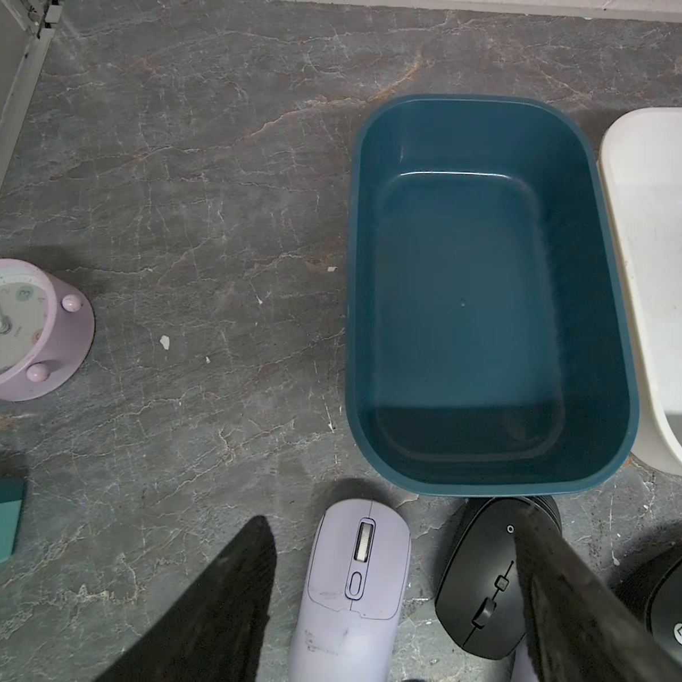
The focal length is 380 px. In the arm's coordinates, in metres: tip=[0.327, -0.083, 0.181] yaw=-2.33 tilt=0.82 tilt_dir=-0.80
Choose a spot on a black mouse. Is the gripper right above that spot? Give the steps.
Black mouse: at (478, 600)
Going straight down, the gripper lands at: (385, 502)
Error right in the image ≈ 0.053 m
Error up in the image ≈ -0.049 m
Image right, in the arm's axes = (cos(yaw), sin(yaw)) = (cos(-2.33), sin(-2.33)) = (-0.688, -0.725)
Image up, in the arm's axes = (-sin(yaw), cos(yaw)) = (0.725, -0.688)
Move = error right · image right + error up · image up = 0.053 · (-0.688, -0.725) + (-0.049) · (0.725, -0.688) = (-0.072, -0.005) m
Target = tip + move = (0.327, -0.083) + (-0.072, -0.005) = (0.255, -0.088) m
Distance to move = √((-0.072)² + (-0.005)²) = 0.072 m
Lined up (within 0.02 m)? 0.072 ≥ 0.02, so no
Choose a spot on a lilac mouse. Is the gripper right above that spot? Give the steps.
Lilac mouse: at (357, 574)
Going straight down, the gripper lands at: (385, 502)
Error right in the image ≈ -0.016 m
Error up in the image ≈ -0.034 m
Image right, in the arm's axes = (cos(yaw), sin(yaw)) = (cos(-2.33), sin(-2.33)) = (-0.688, -0.725)
Image up, in the arm's axes = (-sin(yaw), cos(yaw)) = (0.725, -0.688)
Move = error right · image right + error up · image up = -0.016 · (-0.688, -0.725) + (-0.034) · (0.725, -0.688) = (-0.014, 0.035) m
Target = tip + move = (0.327, -0.083) + (-0.014, 0.035) = (0.313, -0.048) m
Distance to move = √((-0.014)² + 0.035²) = 0.038 m
Lined up (within 0.02 m)? 0.038 ≥ 0.02, so no
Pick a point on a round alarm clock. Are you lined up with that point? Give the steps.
Round alarm clock: at (5, 328)
Going straight down, the gripper lands at: (385, 502)
Error right in the image ≈ -0.250 m
Error up in the image ≈ 0.099 m
Image right, in the arm's axes = (cos(yaw), sin(yaw)) = (cos(-2.33), sin(-2.33)) = (-0.688, -0.725)
Image up, in the arm's axes = (-sin(yaw), cos(yaw)) = (0.725, -0.688)
Move = error right · image right + error up · image up = -0.250 · (-0.688, -0.725) + 0.099 · (0.725, -0.688) = (0.244, 0.113) m
Target = tip + move = (0.327, -0.083) + (0.244, 0.113) = (0.571, 0.030) m
Distance to move = √(0.244² + 0.113²) = 0.269 m
Lined up (within 0.02 m)? 0.269 ≥ 0.02, so no
